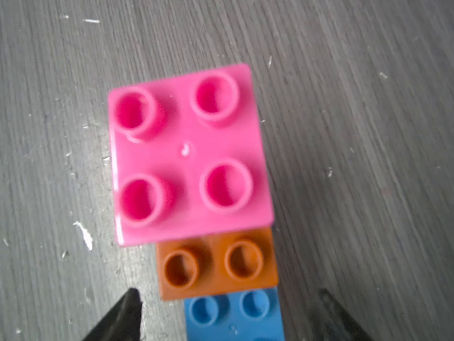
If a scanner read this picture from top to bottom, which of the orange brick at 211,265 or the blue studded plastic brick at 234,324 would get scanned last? The blue studded plastic brick.
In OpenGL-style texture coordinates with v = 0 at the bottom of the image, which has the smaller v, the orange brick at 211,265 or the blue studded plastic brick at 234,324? The blue studded plastic brick.
